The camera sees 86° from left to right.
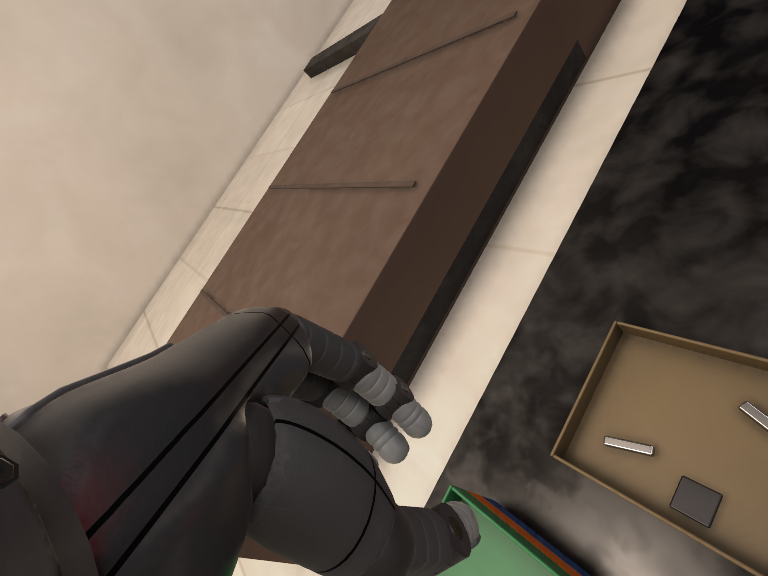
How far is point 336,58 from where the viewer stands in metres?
1.73

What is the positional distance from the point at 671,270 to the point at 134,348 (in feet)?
6.23

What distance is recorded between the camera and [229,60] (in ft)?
6.42

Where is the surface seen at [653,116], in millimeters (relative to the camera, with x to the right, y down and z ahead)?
(330, -210, 503)

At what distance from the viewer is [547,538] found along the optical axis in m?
0.36

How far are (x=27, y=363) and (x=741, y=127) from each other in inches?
92.63

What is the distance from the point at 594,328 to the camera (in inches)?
16.63

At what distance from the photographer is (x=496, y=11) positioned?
2.124ft

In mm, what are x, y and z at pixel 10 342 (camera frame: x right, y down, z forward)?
(-1548, 226, 1701)

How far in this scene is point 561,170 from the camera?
0.58 meters

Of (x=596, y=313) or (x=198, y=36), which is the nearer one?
(x=596, y=313)

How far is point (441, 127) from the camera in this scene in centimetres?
58.3

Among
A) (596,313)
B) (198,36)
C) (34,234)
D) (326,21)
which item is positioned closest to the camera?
(596,313)

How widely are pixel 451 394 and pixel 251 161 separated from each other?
1.79m

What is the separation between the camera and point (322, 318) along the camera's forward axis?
0.55 m

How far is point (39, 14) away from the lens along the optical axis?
1565mm

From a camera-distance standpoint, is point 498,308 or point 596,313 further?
point 498,308

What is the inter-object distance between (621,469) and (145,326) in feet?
6.24

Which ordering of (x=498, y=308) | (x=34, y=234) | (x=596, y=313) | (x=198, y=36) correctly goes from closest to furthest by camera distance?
(x=596, y=313) < (x=498, y=308) < (x=34, y=234) < (x=198, y=36)

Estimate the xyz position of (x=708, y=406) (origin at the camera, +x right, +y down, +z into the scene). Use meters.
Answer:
(0.258, 0.094, 0.326)

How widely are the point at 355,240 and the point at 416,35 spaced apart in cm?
53.0

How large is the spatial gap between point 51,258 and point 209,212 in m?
0.66
